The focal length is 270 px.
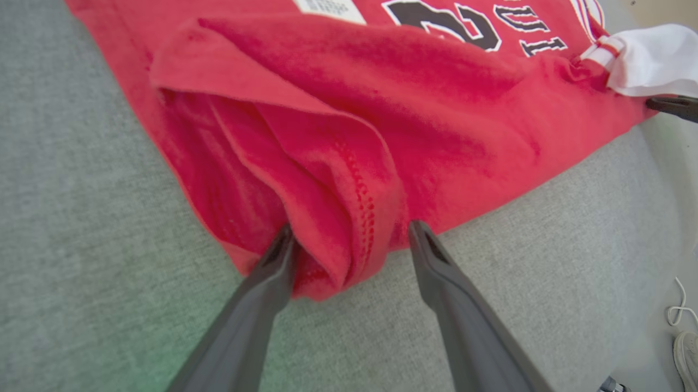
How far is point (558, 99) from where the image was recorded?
0.174 m

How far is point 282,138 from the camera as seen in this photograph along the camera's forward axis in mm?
85

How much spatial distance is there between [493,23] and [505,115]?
0.266 feet

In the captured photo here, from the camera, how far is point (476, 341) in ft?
0.200

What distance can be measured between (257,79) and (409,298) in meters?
0.097

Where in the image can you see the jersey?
(437,108)

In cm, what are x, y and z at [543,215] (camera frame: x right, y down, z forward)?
(11.4, 0.4, 15.2)

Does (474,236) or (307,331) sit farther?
(474,236)

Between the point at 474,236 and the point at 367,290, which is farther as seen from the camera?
the point at 474,236

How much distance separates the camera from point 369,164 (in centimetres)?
8.7

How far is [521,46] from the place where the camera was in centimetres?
17.9

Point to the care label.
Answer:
[330,7]

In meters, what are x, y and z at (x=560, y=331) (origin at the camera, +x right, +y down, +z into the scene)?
(0.117, 0.067, 0.142)

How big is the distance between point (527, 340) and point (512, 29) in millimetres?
204

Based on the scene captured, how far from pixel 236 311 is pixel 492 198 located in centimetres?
12.4

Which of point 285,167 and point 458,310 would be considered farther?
point 285,167

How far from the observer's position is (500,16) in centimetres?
18.3

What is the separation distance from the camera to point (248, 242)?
0.093 meters

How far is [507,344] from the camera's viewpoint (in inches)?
2.27
